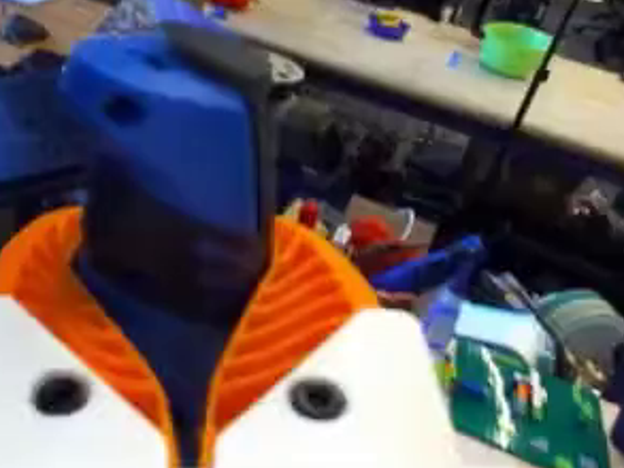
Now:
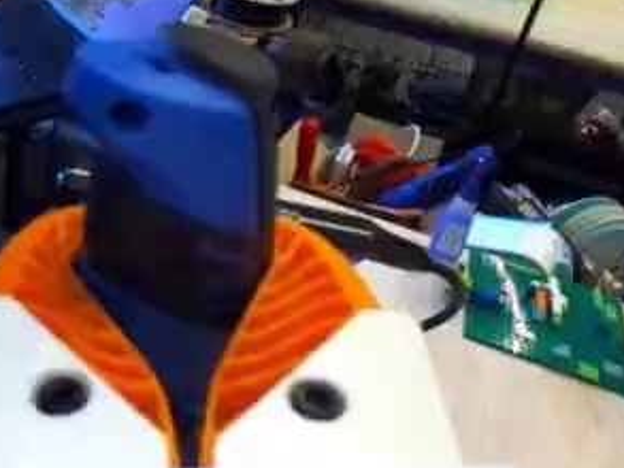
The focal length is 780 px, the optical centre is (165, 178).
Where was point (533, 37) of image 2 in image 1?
[527, 122]
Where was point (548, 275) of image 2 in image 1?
[530, 368]
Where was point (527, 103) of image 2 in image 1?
[519, 182]
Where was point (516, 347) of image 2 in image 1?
[497, 439]
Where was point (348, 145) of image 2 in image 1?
[345, 226]
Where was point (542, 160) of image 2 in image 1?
[532, 243]
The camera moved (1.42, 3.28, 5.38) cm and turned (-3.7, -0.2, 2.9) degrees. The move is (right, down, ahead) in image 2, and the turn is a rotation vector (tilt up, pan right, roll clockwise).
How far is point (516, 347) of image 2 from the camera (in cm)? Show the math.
Same point in image 1: (497, 439)
Lens distortion: small
Corrected for the turn = (497, 439) rotated by (3.7, 0.2, -2.9) degrees = (505, 368)
Shift in y = 368 − 347 = 21 px
Pixels from centre = 368 − 178 = 190 px
Depth = (focal length × move down − pixels from centre × move ahead) ÷ shift = (780 × 3.28 − 190 × 5.38) ÷ 21 = (2558.4 − 1022.2) ÷ 21 = 1536.2 ÷ 21 = 73.2 cm
